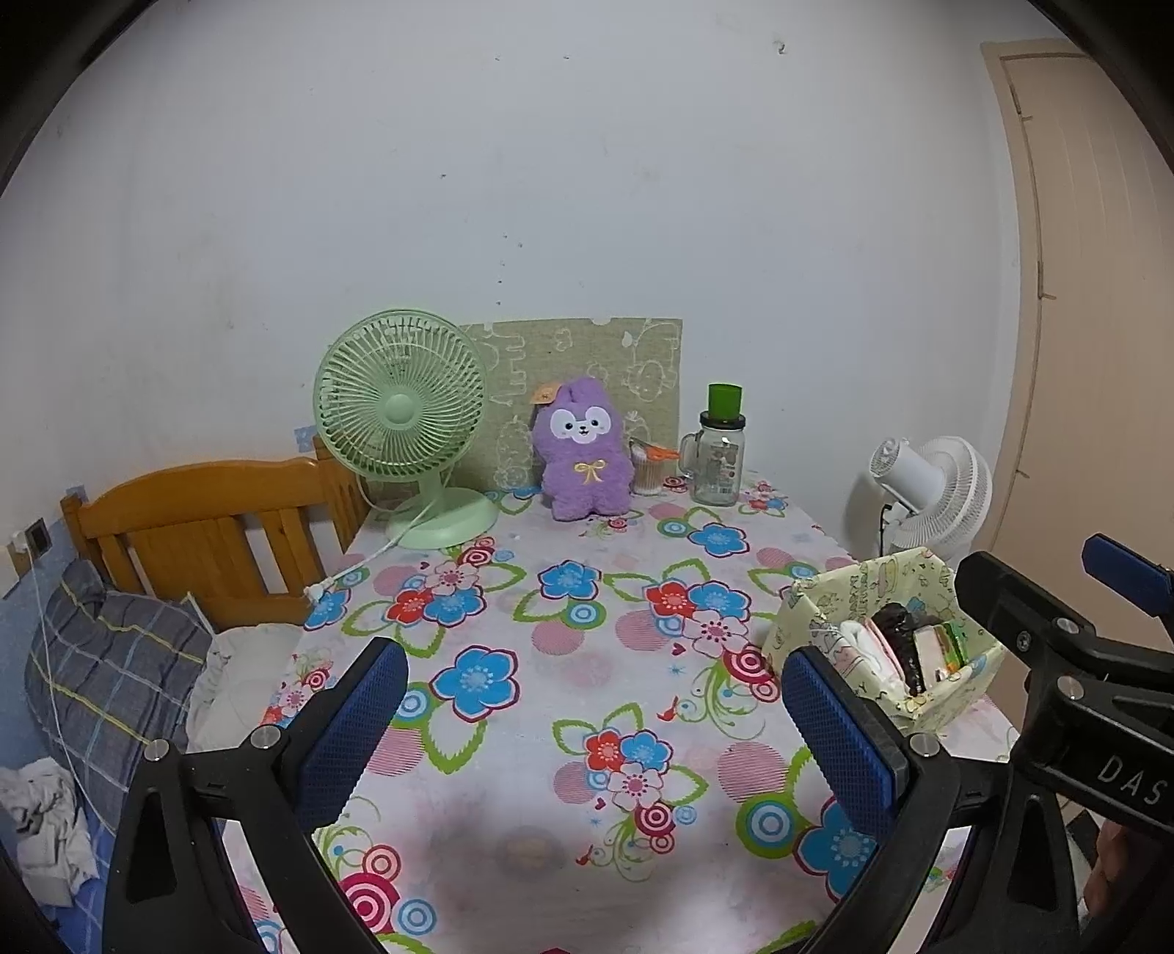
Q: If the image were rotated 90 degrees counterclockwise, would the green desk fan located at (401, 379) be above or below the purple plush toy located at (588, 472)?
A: below
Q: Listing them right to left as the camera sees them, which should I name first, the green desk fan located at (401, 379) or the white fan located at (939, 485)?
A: the white fan
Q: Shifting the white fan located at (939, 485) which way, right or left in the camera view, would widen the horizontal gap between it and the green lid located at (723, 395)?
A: right
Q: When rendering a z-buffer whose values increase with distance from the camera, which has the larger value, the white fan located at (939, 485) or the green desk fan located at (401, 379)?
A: the white fan
